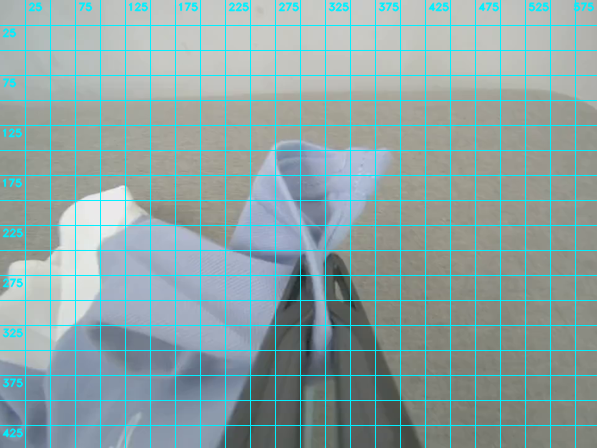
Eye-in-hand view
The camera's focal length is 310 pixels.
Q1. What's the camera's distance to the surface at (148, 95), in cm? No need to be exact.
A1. about 55 cm

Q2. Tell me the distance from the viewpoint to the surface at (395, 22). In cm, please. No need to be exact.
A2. about 41 cm

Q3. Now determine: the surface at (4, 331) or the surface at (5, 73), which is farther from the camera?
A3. the surface at (5, 73)

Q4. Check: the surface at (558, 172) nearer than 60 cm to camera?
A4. yes

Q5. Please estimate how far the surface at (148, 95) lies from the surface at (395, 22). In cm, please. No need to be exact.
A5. about 42 cm

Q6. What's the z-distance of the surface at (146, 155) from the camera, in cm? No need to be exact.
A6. about 34 cm

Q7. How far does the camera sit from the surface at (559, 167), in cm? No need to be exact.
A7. about 29 cm

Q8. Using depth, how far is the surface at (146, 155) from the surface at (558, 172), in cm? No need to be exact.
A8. about 42 cm

